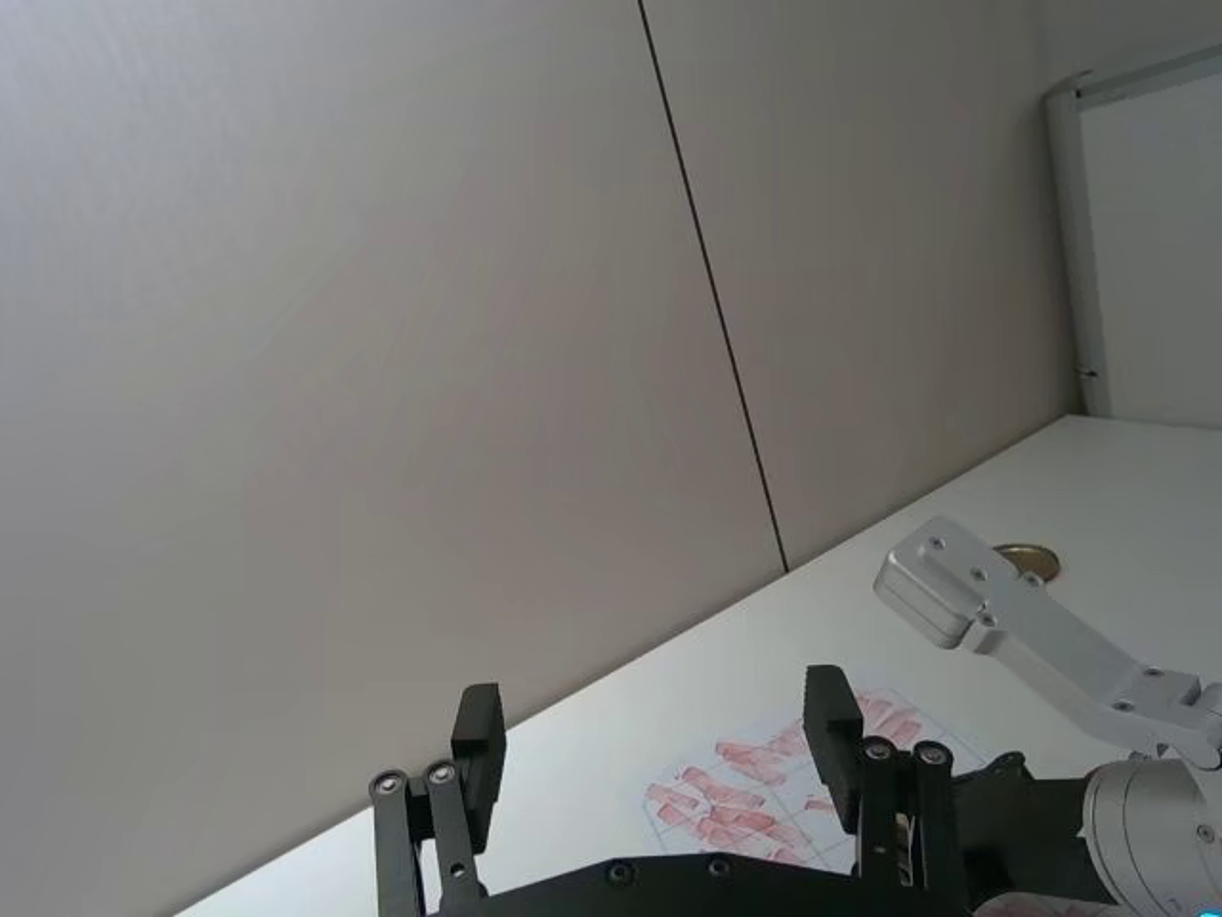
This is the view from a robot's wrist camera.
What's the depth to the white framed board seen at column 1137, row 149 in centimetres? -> 72.4
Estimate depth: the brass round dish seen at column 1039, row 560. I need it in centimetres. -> 61.5
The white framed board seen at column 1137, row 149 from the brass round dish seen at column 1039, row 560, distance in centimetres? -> 42.7
